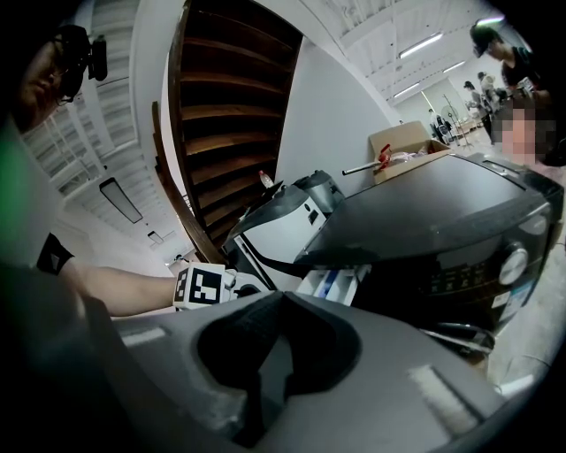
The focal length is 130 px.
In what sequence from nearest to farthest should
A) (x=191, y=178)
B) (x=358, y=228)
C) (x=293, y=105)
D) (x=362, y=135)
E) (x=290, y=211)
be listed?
(x=358, y=228) < (x=290, y=211) < (x=191, y=178) < (x=362, y=135) < (x=293, y=105)

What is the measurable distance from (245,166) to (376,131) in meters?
1.54

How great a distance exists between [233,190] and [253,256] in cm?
110.0

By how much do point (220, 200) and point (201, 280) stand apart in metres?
1.48

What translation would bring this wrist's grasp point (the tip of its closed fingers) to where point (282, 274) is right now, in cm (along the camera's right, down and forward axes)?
(0.5, 22.8, 61.3)

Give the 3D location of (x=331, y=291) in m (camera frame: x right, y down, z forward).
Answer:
(0.113, 0.157, 0.283)

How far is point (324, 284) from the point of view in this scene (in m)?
0.32

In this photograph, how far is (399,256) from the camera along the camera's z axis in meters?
0.18

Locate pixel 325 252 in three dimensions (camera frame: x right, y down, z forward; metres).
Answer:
(0.117, 0.078, 0.358)

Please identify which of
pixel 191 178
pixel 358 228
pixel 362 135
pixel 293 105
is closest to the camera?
pixel 358 228

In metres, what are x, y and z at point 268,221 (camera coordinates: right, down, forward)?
(-0.072, -0.014, 0.656)

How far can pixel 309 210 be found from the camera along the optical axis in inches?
31.16

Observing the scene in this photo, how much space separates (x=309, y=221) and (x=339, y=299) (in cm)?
51.0

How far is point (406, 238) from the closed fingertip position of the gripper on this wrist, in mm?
257

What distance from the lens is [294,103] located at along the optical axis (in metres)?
1.32

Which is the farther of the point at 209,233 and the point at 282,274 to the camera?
the point at 209,233

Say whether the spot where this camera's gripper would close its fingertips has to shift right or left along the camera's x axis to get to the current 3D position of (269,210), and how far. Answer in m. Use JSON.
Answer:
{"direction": "left", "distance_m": 0.063}

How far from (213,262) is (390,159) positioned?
76.32 inches

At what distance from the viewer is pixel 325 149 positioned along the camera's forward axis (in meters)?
1.48

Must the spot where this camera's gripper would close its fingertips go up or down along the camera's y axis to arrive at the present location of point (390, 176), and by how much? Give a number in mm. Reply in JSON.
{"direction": "up", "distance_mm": 328}

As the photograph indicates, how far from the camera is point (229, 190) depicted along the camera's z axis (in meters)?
1.54

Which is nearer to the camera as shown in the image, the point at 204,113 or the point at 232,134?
the point at 204,113

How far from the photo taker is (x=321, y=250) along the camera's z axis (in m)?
0.38

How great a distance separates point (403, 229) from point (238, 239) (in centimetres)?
76.7

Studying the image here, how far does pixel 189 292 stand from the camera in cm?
15.8

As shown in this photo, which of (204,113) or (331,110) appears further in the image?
(331,110)

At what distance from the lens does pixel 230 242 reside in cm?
84.3
